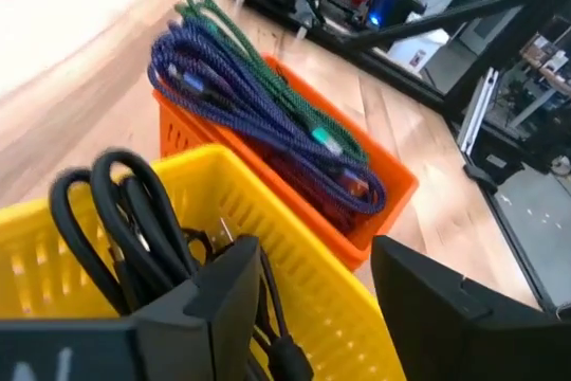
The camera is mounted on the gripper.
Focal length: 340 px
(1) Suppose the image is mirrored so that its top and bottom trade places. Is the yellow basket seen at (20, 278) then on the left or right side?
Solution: left
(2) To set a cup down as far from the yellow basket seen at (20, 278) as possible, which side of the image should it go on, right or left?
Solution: right
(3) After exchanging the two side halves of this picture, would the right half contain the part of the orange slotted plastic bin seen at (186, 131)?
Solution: yes
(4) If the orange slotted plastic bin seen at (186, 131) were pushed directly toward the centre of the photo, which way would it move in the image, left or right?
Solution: right
